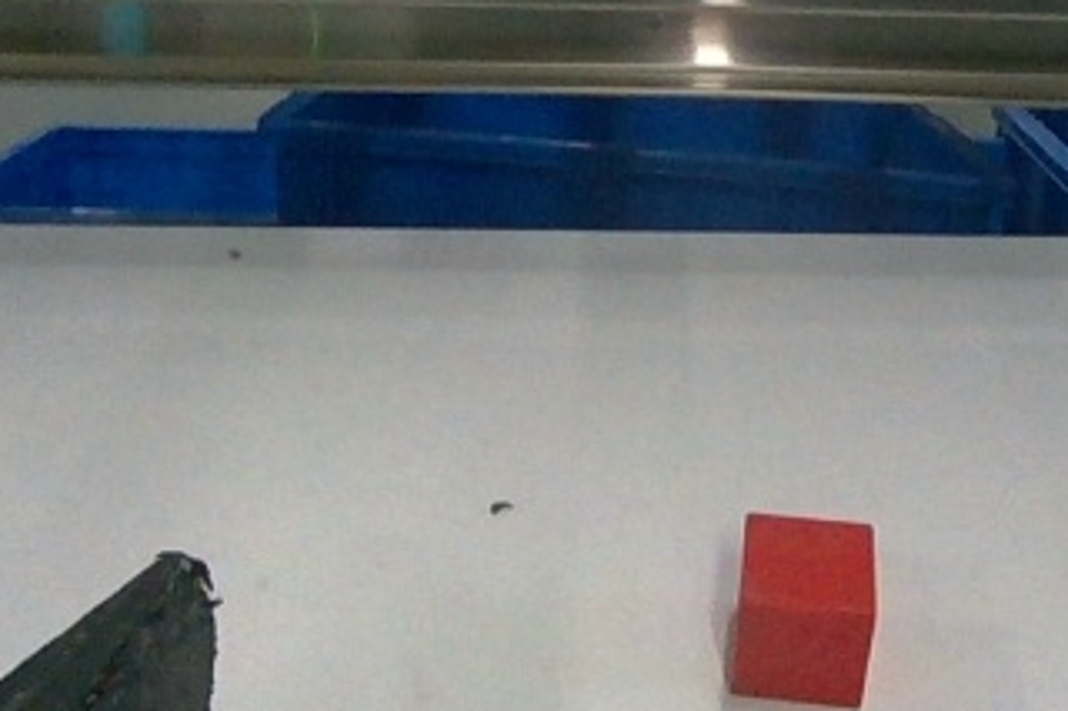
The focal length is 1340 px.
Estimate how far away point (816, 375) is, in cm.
48.3
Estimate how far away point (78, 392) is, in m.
0.46
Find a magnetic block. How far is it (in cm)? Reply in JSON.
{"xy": [806, 605], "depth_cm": 32.9}
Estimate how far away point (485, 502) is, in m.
0.41
